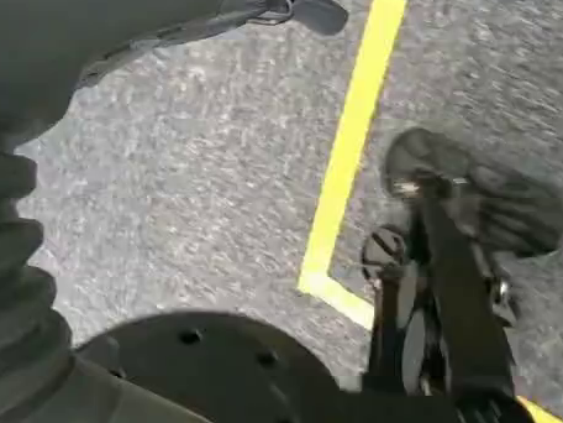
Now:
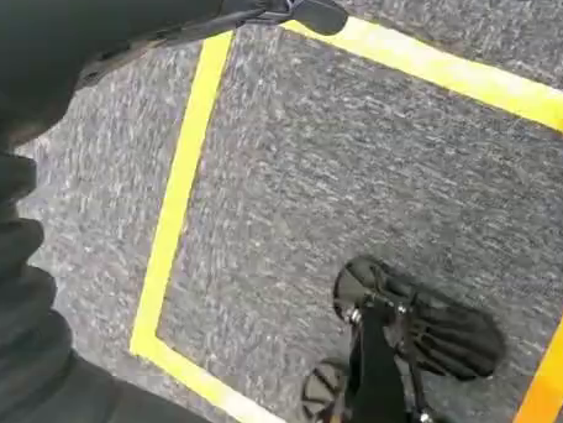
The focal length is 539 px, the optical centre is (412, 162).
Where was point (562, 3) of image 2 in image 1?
out of view
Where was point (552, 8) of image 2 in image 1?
out of view
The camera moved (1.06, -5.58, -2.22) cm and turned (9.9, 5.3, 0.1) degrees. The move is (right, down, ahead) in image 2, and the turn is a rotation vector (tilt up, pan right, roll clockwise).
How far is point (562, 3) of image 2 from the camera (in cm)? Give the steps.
In image 1: out of view, so can't triangulate
Estimated depth ~ 25.8 cm
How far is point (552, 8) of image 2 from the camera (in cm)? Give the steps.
In image 1: out of view, so can't triangulate
Estimated depth ~ 25.9 cm
